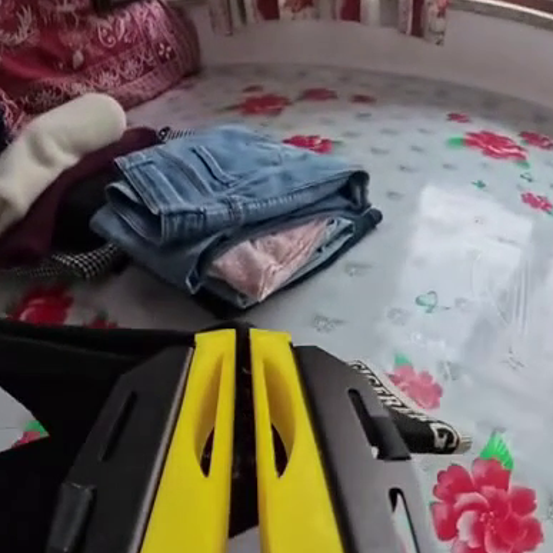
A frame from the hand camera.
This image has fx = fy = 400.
the point at (287, 82) observed depth	143.9 centimeters.
distance the point at (246, 310) to the point at (417, 262)	30.3 centimeters.
3D distance between the point at (339, 60) and the point at (287, 82)	21.3 centimeters.
dist the point at (390, 189) to the point at (229, 203)	48.3 centimeters.
closer to camera (the point at (390, 189) vs the point at (417, 262))	The point at (417, 262).
depth of the point at (160, 190)	53.0 centimeters.
camera-nearest of the point at (229, 203) and the point at (246, 310)	The point at (229, 203).
distance from camera to the point at (339, 60)	142.2 centimeters.
